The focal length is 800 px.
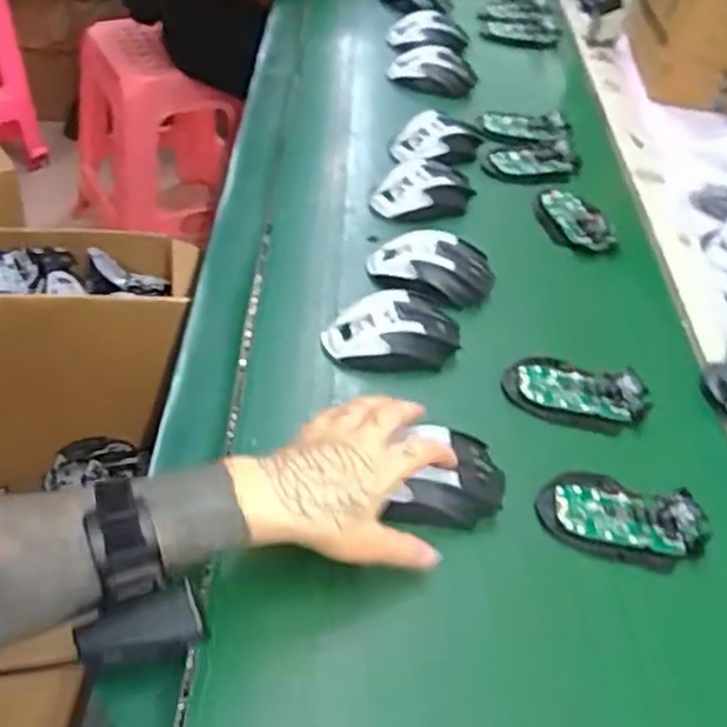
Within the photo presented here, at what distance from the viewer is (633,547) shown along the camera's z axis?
58.5cm

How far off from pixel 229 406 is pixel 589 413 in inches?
11.72

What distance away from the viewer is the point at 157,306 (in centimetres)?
89.8

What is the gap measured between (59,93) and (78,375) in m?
1.578

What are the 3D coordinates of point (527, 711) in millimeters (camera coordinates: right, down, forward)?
(141, 302, 687)

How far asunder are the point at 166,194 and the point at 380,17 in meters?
1.096

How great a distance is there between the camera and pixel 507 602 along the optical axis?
710mm

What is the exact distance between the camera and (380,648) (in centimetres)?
71.5

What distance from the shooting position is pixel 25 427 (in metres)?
0.942

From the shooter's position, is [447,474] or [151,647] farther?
[447,474]

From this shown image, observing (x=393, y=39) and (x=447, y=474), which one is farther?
(x=393, y=39)

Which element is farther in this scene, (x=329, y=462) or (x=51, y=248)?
(x=51, y=248)

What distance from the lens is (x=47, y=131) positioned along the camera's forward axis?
232.5 centimetres

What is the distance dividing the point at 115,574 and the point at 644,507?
0.388 m

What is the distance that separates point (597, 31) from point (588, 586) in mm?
917

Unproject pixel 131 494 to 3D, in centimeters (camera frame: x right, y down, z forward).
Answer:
(-13.2, 7.5, 43.6)

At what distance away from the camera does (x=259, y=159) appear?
897mm

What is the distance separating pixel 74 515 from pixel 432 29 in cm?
95.7

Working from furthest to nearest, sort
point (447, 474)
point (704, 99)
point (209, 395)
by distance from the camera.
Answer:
1. point (704, 99)
2. point (209, 395)
3. point (447, 474)

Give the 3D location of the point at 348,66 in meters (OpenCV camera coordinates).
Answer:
(-0.025, -0.403, 1.136)

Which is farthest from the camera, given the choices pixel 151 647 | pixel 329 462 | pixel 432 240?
pixel 432 240

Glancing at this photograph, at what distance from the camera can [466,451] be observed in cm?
59.2

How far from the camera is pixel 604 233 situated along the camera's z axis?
2.866ft
